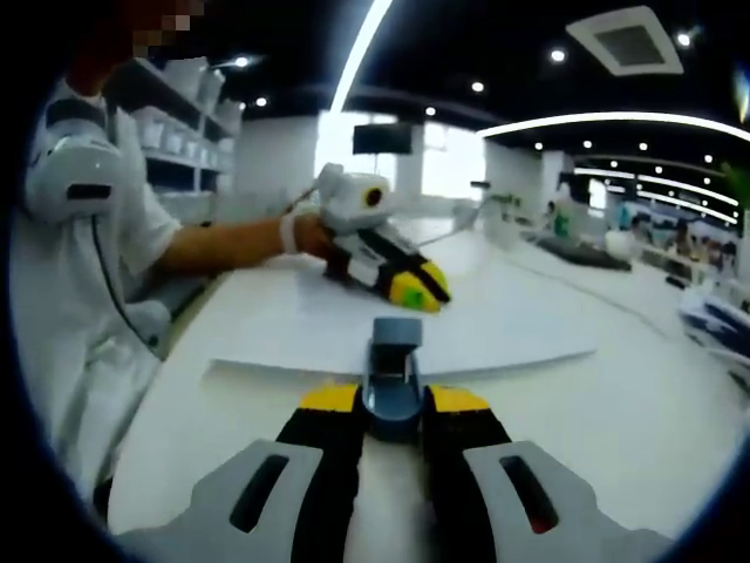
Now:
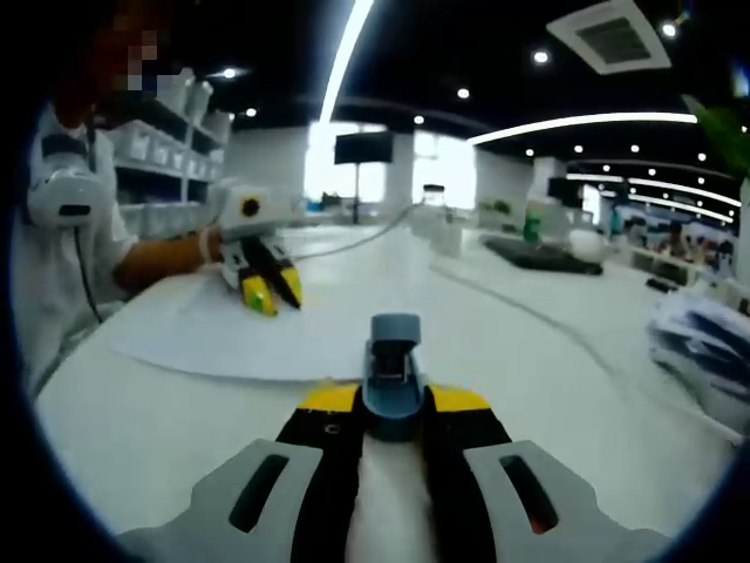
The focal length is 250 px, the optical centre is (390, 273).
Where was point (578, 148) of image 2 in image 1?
[587, 143]
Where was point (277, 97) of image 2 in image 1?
[289, 87]
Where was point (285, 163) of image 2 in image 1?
[296, 153]
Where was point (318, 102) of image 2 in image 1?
[330, 92]
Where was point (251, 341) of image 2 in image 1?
[443, 337]
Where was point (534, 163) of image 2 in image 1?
[543, 157]
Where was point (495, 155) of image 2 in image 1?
[504, 147]
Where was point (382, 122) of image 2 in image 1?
[394, 113]
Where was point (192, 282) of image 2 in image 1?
[281, 275]
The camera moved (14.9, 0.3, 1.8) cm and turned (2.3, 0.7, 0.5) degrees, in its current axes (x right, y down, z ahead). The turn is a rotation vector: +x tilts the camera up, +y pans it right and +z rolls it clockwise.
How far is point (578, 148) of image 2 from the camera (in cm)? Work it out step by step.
Same point in image 1: (587, 143)
Lens distortion: too large to triangulate
Estimated depth: about 373.9 cm
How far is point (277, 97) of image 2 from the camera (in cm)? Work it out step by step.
Same point in image 1: (289, 87)
Lens distortion: too large to triangulate
Estimated depth: about 297.7 cm
